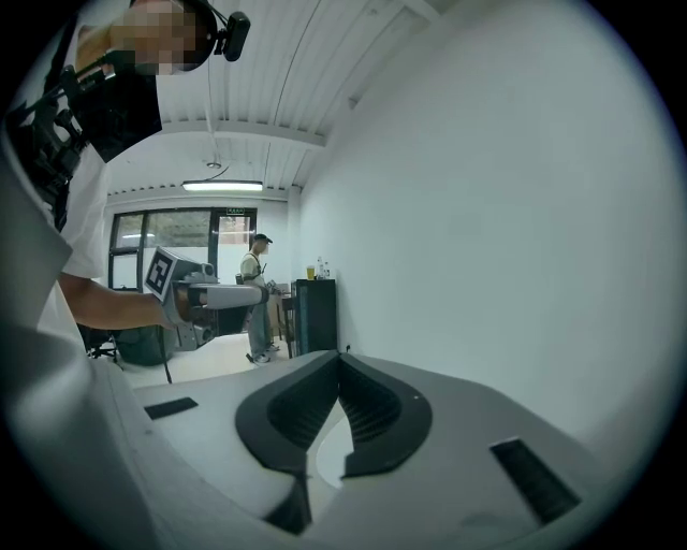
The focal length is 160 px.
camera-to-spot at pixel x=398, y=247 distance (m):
0.93
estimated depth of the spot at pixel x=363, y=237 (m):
1.24
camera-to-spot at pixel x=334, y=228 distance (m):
1.68
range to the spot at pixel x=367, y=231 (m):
1.19
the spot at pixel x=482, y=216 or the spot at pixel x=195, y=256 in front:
spot at pixel x=482, y=216
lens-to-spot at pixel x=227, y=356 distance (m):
1.93
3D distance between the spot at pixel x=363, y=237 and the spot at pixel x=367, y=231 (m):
0.07
